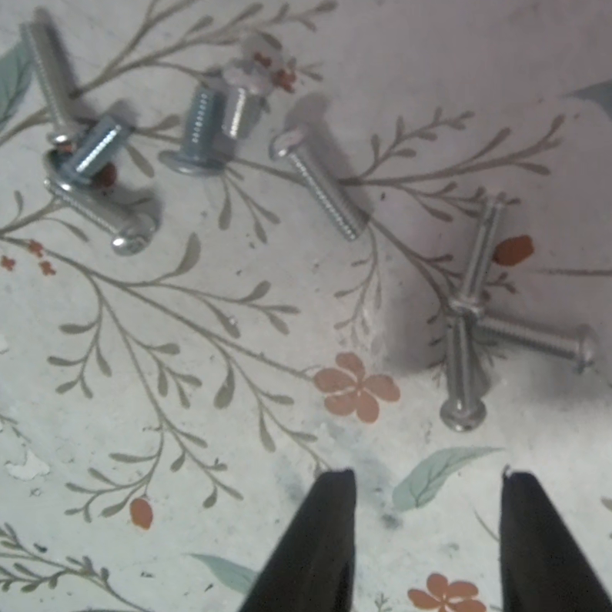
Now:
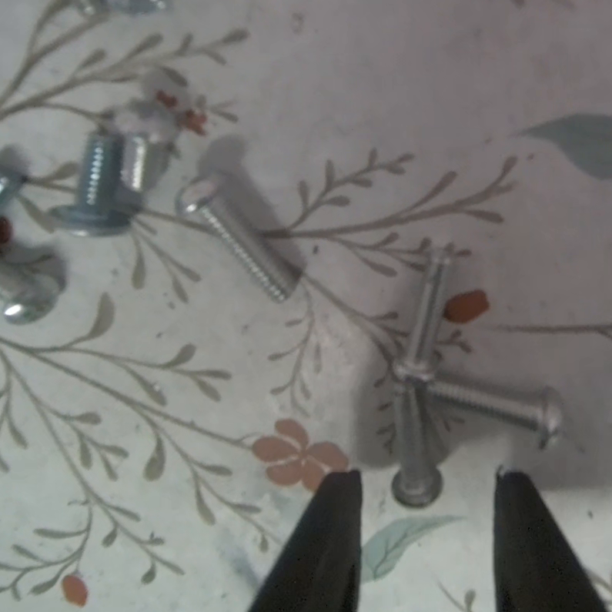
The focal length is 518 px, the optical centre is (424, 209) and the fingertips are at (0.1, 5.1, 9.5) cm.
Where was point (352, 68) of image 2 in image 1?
[425, 36]
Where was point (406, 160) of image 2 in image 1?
[467, 117]
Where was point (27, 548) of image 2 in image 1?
[101, 471]
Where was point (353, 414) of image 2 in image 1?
[407, 349]
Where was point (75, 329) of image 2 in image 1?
[163, 265]
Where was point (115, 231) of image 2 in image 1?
[210, 174]
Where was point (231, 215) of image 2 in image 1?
[313, 161]
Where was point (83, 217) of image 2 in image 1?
[188, 158]
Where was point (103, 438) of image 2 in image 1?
[180, 367]
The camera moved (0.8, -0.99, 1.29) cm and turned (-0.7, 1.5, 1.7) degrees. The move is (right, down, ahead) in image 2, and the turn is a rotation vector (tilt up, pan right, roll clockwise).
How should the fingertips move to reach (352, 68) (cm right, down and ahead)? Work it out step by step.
Same point in image 1: (425, 36)
Lens distortion: small
Without the rotation = (425, 36) rotated by (0.7, -1.5, -1.7) degrees = (406, 29)
Shift in x = 406 - 352 = 54 px
Pixels from centre = 406 - 424 = -18 px
Depth = (focal length × move right - pixels from centre × move ahead) / shift = (518 × 0.8 - (-18) × 1.29) / 54 = (414.4 - (-23.22)) / 54 = 437.62 / 54 = 8.1 cm
Right of the camera = (x - centre x) × depth / focal length = (352 - 424) × 8.1 / 518 = -1.1 cm
Down from the camera = (y - centre y) × depth / focal length = (68 - 209) × 8.1 / 518 = -2.2 cm
From the fingertips = (right, down, depth) - fingertips = (-1.1, -2.2, 8.1) - (0.1, 5.1, 9.5) = (-1.2, -7.3, -1.4) cm
Between the fingers? no
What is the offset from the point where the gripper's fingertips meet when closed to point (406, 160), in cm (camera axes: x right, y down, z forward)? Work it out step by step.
Same point in image 1: (467, 117)
Lens distortion: small
Without the rotation = (467, 117) rotated by (0.7, -1.5, -1.7) degrees = (451, 110)
Shift in y = 110 - 160 = -50 px
Pixels from centre = 110 - 209 = -99 px
Depth = (focal length × move down - pixels from centre × move ahead) / shift = (518 × (-0.99) - (-99) × 1.29) / (-50) = (-512.82 - (-127.71)) / (-50) = -385.11 / (-50) = 7.7 cm
Right of the camera = (x - centre x) × depth / focal length = (406 - 424) × 7.7 / 518 = -0.3 cm
Down from the camera = (y - centre y) × depth / focal length = (160 - 209) × 7.7 / 518 = -0.7 cm
From the fingertips = (right, down, depth) - fingertips = (-0.3, -0.7, 7.7) - (0.1, 5.1, 9.5) = (-0.4, -5.8, -1.8) cm
Between the fingers? no
